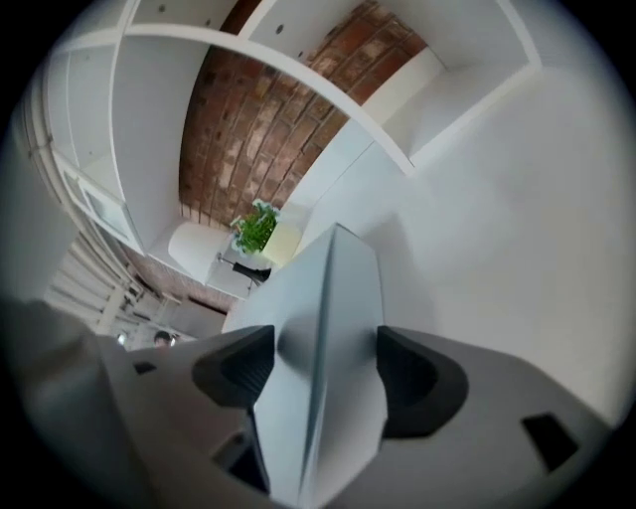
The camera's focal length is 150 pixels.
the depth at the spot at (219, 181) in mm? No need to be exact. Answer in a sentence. That's 494 mm.
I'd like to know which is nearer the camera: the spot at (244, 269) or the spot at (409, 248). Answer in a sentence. The spot at (409, 248) is closest.
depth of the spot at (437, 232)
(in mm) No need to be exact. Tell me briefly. Depth: 117 mm.
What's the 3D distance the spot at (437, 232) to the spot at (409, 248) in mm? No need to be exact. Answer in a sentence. They're about 30 mm apart.
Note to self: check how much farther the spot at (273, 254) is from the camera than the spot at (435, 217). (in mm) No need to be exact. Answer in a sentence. That's about 273 mm.
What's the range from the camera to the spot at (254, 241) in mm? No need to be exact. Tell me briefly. About 376 mm from the camera.
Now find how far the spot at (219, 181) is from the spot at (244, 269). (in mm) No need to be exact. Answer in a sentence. The distance is about 370 mm.
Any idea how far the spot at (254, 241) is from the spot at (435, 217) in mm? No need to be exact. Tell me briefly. ~385 mm
